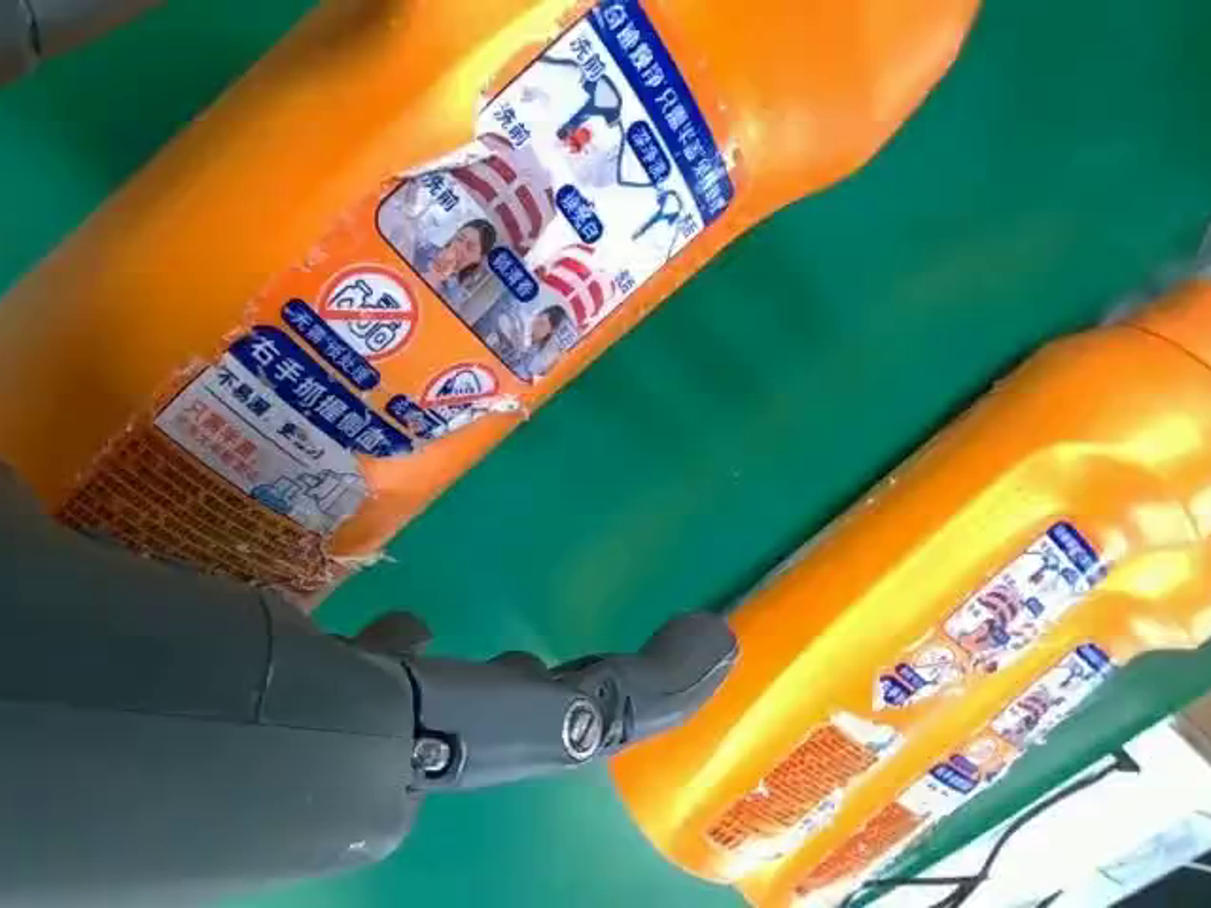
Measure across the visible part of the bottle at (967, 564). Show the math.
Actual size: about 7.5 cm
Opposite edges: (899, 472), (1032, 651)
Size in the image = sqrt((1032 - 899)^2 + (651 - 472)^2) = 223 px
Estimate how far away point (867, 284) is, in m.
0.242
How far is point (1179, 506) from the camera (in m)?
0.250
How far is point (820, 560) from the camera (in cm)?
27.8
